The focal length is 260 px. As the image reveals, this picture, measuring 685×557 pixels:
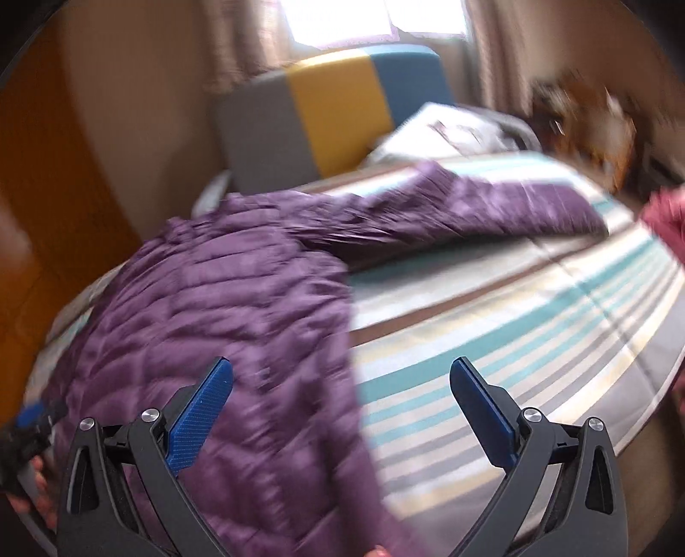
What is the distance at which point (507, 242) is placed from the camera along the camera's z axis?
0.25 meters

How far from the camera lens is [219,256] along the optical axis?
320mm

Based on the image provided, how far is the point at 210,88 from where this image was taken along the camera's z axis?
2.876 ft

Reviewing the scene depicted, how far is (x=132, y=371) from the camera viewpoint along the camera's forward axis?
7.20 inches

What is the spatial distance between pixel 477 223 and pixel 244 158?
1.02m

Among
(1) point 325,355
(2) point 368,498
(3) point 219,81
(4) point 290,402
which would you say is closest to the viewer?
(2) point 368,498

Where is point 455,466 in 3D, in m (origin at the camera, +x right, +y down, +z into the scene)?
(0.072, 0.114, 0.126)

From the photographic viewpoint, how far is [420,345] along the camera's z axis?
19.7 cm

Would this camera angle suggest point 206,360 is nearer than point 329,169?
Yes

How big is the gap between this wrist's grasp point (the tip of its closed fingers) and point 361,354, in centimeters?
7.9

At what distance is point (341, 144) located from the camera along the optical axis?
1004 mm

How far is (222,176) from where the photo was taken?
0.90m

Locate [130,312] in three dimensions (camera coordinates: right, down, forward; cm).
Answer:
(-28.8, 3.7, 27.4)

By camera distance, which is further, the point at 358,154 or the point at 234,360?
the point at 358,154

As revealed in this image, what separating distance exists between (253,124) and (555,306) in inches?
45.25

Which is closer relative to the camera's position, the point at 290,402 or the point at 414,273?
the point at 290,402

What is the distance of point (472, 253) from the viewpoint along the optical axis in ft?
0.82

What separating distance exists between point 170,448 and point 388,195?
292mm

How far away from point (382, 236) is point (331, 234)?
5.5 centimetres

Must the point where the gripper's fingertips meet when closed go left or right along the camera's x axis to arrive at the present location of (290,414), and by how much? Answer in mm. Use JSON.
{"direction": "left", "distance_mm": 32}

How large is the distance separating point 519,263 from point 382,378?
0.600 ft

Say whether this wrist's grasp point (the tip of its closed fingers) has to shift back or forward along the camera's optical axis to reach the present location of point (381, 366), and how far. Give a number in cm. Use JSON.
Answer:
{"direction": "forward", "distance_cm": 6.4}

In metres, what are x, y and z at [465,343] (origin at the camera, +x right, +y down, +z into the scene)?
(0.097, 0.046, 0.189)

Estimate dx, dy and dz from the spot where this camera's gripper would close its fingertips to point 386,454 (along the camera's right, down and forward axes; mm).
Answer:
(28, 73, 15)

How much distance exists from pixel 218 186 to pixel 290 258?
73.1 cm

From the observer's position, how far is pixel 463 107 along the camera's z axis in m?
0.96

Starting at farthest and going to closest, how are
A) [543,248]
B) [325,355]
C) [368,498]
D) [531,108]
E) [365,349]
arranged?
[531,108]
[543,248]
[365,349]
[325,355]
[368,498]
